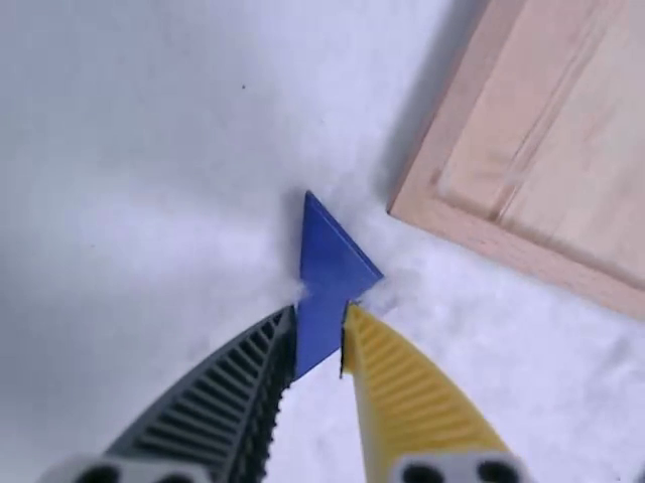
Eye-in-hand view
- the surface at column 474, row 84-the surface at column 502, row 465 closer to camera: the surface at column 502, row 465
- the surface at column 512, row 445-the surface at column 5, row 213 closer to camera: the surface at column 5, row 213
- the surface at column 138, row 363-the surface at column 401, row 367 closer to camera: the surface at column 401, row 367
